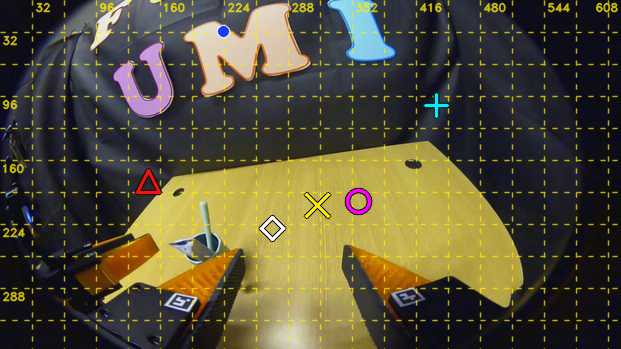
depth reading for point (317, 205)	46.9 centimeters
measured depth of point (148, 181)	64.3 centimeters
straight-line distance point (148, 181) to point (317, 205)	75.4 centimeters
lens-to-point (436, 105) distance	51.1 centimeters
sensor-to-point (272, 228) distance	42.4 centimeters
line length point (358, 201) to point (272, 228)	21.4 centimeters
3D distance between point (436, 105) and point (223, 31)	71.2 centimeters
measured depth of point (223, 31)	37.3 centimeters
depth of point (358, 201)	45.3 centimeters
